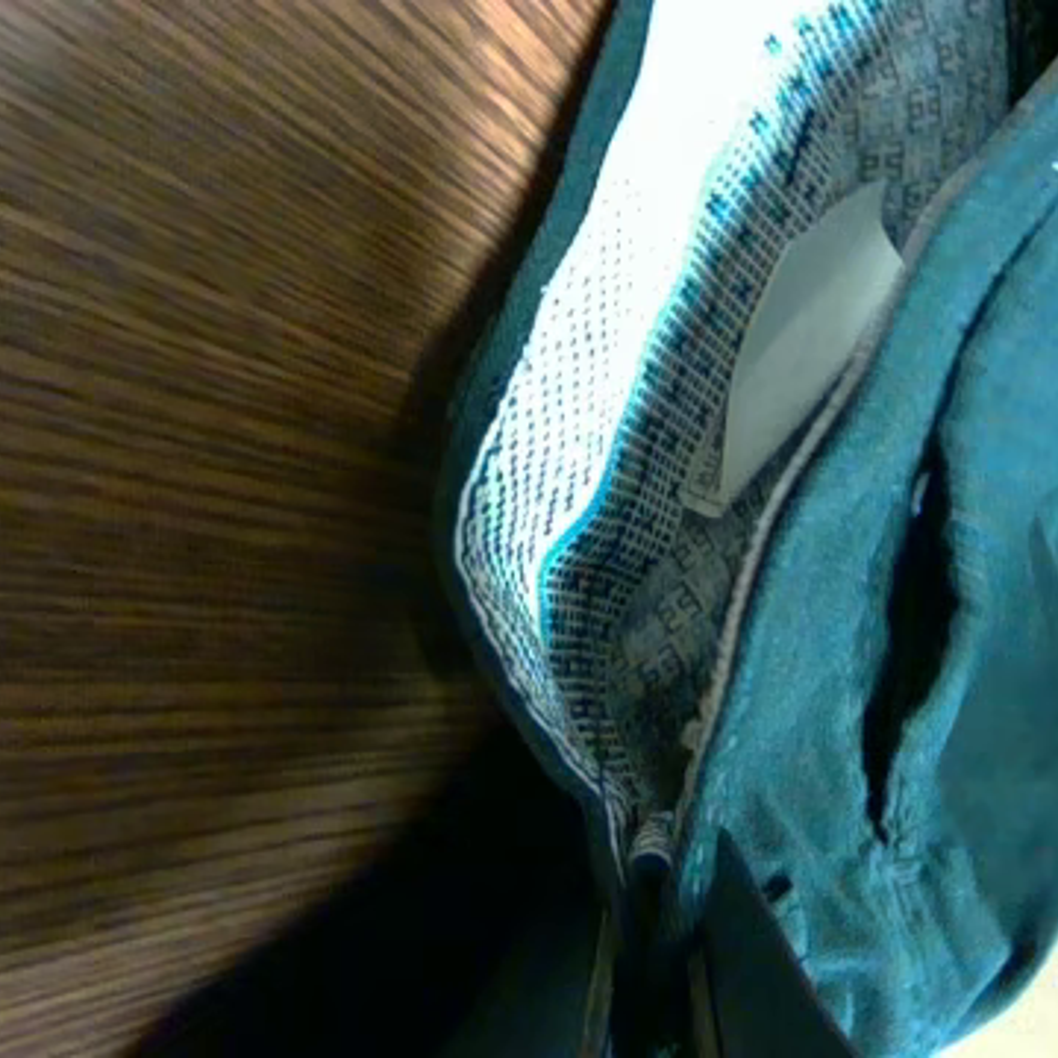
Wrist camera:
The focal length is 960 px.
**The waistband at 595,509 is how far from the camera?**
about 11 cm

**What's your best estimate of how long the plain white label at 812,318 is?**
about 4 cm

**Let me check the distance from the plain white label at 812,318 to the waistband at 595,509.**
about 4 cm

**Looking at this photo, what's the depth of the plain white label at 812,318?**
about 13 cm

